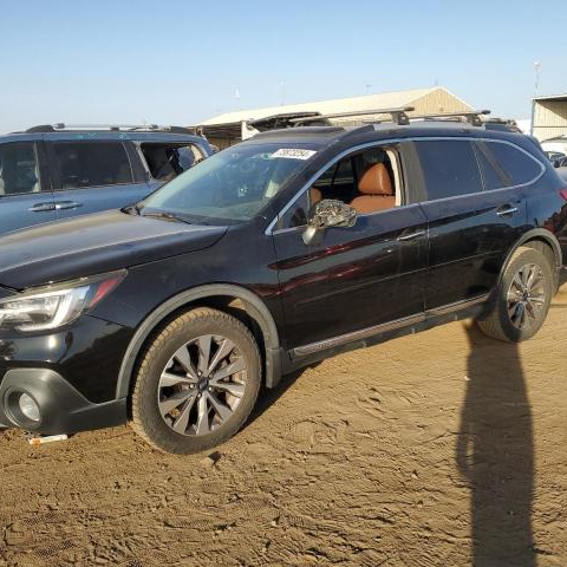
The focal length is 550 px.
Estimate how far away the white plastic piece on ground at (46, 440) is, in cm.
320.4
